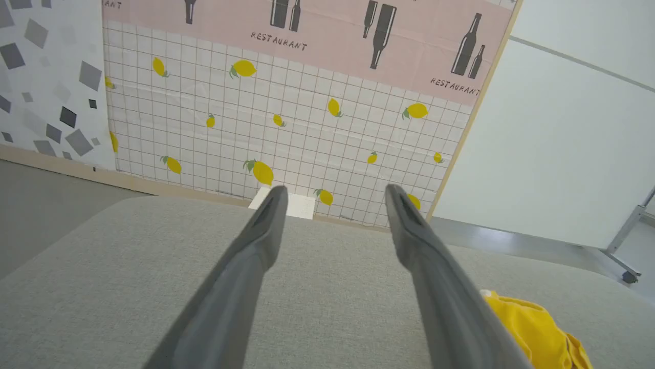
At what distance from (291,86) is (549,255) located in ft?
4.77

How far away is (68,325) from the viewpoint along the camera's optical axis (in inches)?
8.58

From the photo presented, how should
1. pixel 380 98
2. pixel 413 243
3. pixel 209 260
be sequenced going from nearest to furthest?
pixel 413 243 < pixel 209 260 < pixel 380 98

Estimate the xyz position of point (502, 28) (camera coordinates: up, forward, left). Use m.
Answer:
(0.441, 0.735, -0.541)

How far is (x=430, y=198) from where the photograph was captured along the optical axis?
3.134ft

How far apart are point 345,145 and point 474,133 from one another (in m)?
0.57

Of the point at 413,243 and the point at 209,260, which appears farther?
the point at 209,260

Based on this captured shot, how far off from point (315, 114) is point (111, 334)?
738 mm

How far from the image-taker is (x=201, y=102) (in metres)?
0.84

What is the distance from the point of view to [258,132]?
0.88 m

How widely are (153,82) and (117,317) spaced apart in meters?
0.81

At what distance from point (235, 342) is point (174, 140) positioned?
992mm

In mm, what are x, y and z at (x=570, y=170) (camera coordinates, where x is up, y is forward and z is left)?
(14, 1082, -1115)

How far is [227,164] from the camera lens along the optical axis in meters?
0.93

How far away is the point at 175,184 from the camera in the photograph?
966 mm

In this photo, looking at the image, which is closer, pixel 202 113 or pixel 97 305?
pixel 97 305

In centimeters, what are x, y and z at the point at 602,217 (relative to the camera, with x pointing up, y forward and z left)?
(-22.0, 117.1, -139.4)

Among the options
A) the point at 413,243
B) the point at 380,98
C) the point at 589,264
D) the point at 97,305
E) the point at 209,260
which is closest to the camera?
the point at 413,243

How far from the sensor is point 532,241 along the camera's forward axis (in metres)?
1.28

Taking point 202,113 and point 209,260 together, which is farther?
point 202,113

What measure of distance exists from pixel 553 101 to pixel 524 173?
317mm

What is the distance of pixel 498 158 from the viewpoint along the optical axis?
106.7 centimetres

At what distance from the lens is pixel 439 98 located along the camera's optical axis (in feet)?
2.68
